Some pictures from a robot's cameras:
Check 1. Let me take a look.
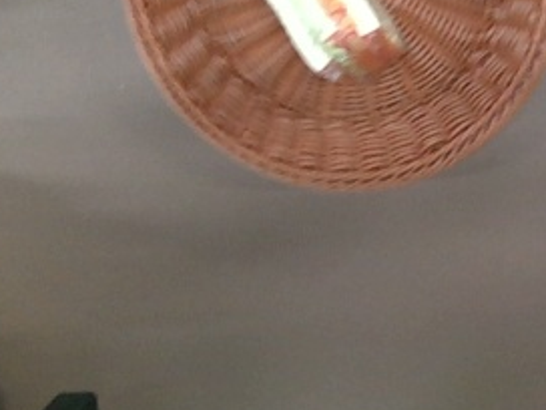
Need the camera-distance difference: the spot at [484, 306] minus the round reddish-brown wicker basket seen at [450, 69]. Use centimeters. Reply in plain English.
Around 8.5 centimetres deeper.

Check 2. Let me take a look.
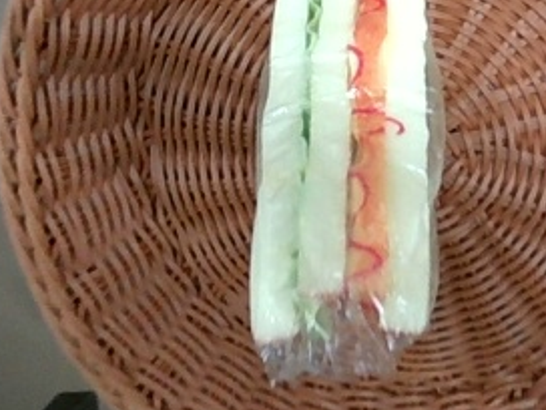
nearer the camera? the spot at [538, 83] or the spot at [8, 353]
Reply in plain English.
The spot at [538, 83], I think.

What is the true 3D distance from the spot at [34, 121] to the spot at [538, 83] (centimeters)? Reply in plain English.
Approximately 18.6 centimetres.

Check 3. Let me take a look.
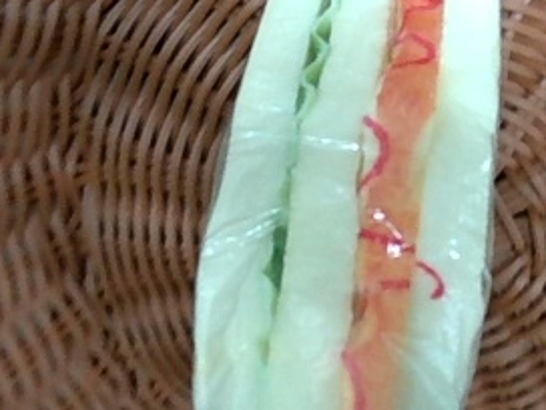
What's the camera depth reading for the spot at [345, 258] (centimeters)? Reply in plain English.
Estimated at 13.8 centimetres.

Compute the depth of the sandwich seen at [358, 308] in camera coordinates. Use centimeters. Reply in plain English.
13.5 centimetres or so.

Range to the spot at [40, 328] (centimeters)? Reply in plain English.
Around 23.5 centimetres.

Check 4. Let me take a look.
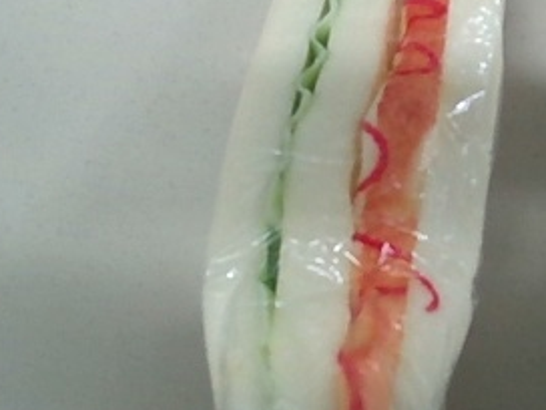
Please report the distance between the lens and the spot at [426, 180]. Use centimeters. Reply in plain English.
13.2 centimetres from the camera.

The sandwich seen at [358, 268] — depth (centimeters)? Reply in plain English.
Its depth is about 12.6 centimetres.

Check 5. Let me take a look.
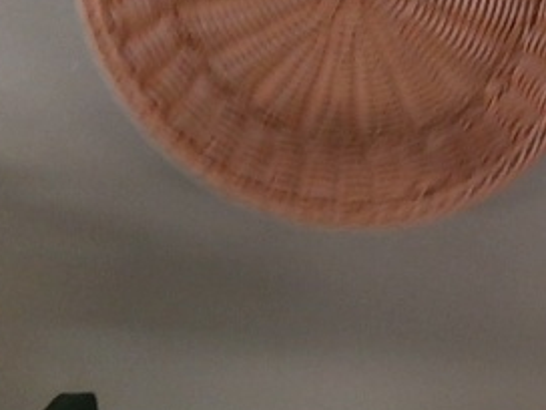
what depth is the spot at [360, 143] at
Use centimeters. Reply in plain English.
Looks like 48.8 centimetres.

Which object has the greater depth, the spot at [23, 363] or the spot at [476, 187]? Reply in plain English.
The spot at [23, 363] is the farther one.

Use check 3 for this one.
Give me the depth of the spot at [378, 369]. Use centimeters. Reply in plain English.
Approximately 13.1 centimetres.

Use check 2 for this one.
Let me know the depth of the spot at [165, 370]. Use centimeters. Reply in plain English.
It's about 32.2 centimetres away.

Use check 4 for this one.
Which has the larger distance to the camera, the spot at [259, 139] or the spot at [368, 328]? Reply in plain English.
The spot at [259, 139].

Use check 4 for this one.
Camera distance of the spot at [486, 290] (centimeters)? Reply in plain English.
The spot at [486, 290] sits about 21.4 centimetres away.

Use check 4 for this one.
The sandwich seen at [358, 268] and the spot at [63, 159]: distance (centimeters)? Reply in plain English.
They're about 13.0 centimetres apart.

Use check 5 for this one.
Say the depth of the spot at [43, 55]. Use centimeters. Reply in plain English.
It's roughly 51.9 centimetres from the lens.

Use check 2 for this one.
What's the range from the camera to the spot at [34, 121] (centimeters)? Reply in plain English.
I'd estimate 29.4 centimetres.

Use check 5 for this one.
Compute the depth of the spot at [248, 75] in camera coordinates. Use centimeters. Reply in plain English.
Depth: 48.5 centimetres.

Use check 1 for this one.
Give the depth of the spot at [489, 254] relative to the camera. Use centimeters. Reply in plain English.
Its depth is about 62.0 centimetres.

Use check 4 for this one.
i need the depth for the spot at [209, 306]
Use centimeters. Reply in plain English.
Somewhere near 13.1 centimetres.

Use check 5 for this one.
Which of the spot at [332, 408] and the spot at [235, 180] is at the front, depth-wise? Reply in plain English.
The spot at [235, 180] is the nearer one.

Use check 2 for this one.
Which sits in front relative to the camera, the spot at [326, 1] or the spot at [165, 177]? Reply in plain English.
The spot at [326, 1] is the nearer one.

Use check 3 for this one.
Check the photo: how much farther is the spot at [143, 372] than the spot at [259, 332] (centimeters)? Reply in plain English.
It's 11.0 centimetres farther away.

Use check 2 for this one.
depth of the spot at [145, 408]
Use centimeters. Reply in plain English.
Approximately 31.1 centimetres.

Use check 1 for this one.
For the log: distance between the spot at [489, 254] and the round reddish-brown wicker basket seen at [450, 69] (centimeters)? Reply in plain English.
Roughly 16.1 centimetres in a straight line.

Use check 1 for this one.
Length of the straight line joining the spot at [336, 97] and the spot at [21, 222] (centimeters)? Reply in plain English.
It comes to 27.5 centimetres.

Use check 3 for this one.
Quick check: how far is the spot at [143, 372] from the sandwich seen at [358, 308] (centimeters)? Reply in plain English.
That's roughly 12.8 centimetres.

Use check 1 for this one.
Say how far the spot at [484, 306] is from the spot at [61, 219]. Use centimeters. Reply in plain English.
About 35.1 centimetres, straight-line.

